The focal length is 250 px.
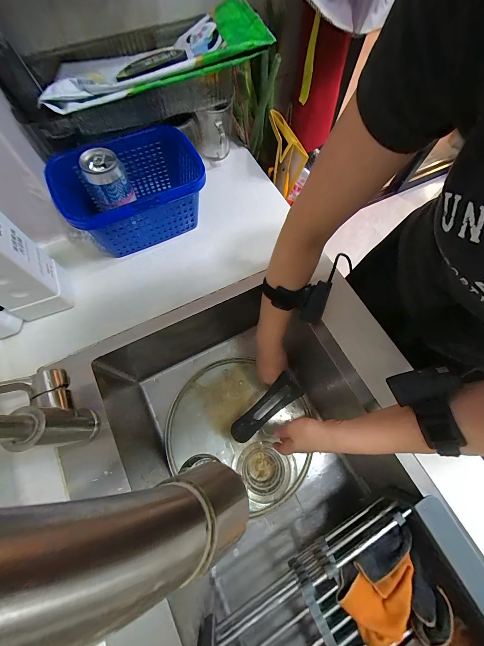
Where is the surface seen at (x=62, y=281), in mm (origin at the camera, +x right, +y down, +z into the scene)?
(-309, -71, 435)

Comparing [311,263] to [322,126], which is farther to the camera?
[322,126]

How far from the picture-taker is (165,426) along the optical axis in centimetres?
53.7

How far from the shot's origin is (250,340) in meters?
0.618

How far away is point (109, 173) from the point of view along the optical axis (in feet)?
1.241

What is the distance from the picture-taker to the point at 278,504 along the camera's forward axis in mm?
497

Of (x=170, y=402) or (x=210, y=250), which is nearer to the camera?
(x=210, y=250)

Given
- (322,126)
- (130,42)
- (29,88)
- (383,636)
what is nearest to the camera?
(383,636)

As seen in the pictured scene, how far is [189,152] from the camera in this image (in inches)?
16.92

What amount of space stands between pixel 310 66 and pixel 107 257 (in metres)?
0.580

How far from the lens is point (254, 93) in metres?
0.540

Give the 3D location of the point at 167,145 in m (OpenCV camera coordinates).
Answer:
(-0.133, -0.314, 0.448)

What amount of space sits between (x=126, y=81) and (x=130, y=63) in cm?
7.0

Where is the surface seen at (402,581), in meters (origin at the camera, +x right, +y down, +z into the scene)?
(0.222, 0.358, 0.350)

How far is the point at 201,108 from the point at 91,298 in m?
0.390

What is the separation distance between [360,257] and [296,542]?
58.9 centimetres

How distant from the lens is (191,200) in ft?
1.387

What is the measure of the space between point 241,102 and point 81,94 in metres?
0.311

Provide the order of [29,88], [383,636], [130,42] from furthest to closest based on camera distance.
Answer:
[130,42], [29,88], [383,636]

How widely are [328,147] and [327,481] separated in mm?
576

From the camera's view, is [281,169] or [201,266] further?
[281,169]

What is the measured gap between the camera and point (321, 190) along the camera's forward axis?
0.983 feet

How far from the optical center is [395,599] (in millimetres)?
348
